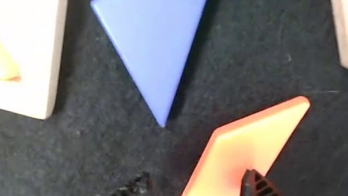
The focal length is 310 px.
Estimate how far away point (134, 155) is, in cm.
12.9
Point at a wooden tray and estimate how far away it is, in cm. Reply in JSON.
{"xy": [20, 83], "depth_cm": 11.1}
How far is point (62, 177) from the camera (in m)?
0.134
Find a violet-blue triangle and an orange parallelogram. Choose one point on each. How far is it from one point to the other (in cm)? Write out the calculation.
Violet-blue triangle: at (154, 32), depth ≈ 10.2 cm
Orange parallelogram: at (239, 160), depth ≈ 12.2 cm
Offset across the image ≈ 5.4 cm
Depth offset = 12.2 - 10.2 = 2.0 cm
Total distance = √(offset across the image² + depth offset²) = √(5.4² + 2.0²) = 5.8 cm
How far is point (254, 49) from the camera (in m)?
0.112
